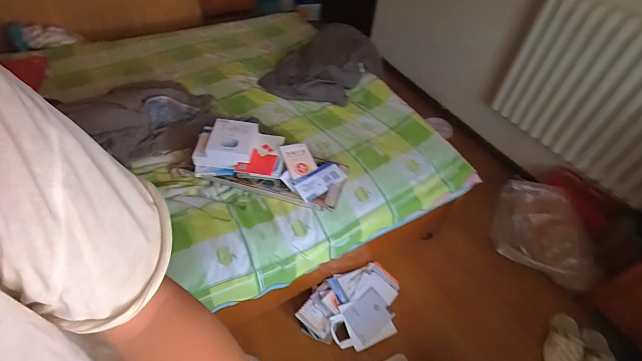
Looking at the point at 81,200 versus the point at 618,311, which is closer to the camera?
the point at 81,200

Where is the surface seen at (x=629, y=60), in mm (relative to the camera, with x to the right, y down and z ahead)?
(1260, -491, 1348)

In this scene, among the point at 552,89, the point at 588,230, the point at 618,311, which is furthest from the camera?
the point at 552,89

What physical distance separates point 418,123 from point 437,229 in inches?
22.21

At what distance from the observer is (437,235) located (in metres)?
1.716

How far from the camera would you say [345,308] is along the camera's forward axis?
1378 mm

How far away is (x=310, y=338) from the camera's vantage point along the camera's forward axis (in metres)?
1.363

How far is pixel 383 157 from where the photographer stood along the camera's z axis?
4.800 ft

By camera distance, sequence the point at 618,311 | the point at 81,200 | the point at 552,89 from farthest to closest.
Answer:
the point at 552,89
the point at 618,311
the point at 81,200

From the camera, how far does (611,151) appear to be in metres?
1.492

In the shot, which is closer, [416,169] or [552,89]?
[416,169]

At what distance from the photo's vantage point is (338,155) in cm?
145.7

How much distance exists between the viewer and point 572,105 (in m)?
1.605

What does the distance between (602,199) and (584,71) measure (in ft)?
1.957

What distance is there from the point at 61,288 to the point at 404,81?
2432mm

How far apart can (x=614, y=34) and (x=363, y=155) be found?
44.81 inches

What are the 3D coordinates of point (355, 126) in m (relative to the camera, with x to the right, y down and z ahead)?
(0.162, -0.257, 1.572)

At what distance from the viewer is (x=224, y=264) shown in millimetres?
1103

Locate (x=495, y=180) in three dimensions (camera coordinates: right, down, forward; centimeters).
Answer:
(93.9, 0.2, 177.6)

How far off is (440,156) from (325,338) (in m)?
0.905

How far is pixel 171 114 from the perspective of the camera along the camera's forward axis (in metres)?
1.431

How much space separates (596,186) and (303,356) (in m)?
1.537

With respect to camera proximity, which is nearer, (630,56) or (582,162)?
(630,56)
